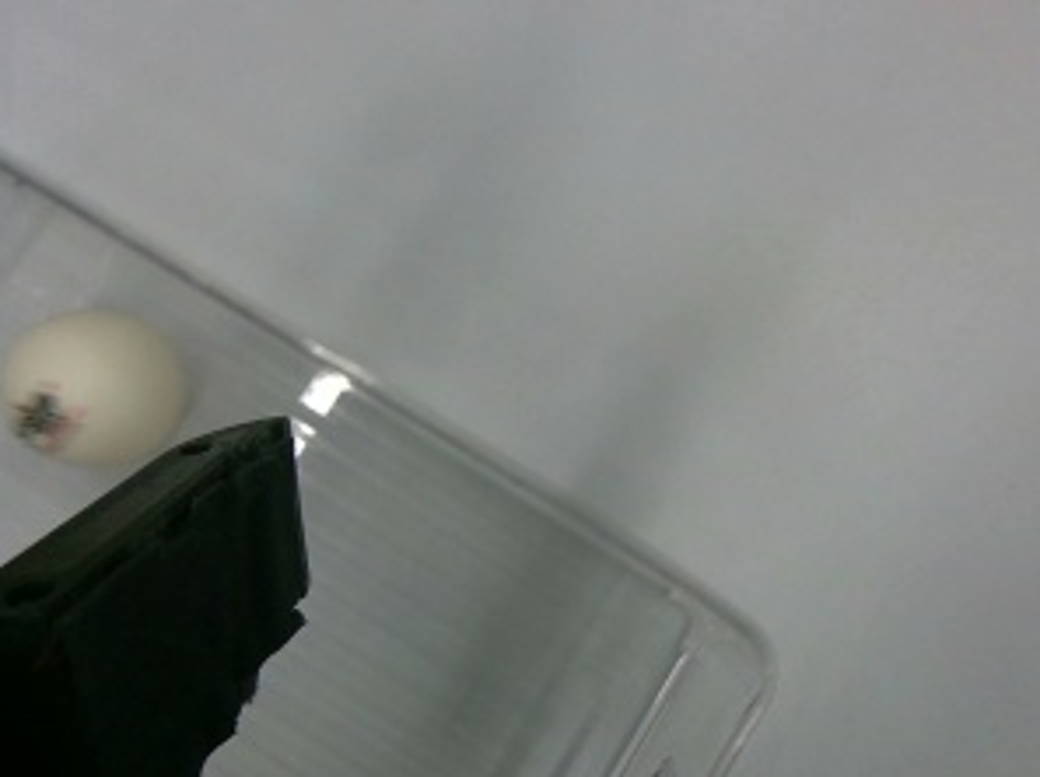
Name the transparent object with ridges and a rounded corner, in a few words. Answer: A clear plastic tray
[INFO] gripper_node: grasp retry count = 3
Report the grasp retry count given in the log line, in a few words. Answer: 3 retries
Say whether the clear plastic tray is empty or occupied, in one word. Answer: Occupied
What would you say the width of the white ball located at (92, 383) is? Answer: 5.2 cm.
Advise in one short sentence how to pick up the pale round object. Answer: Grip it gently around its sides so it doesn't roll or slip away.
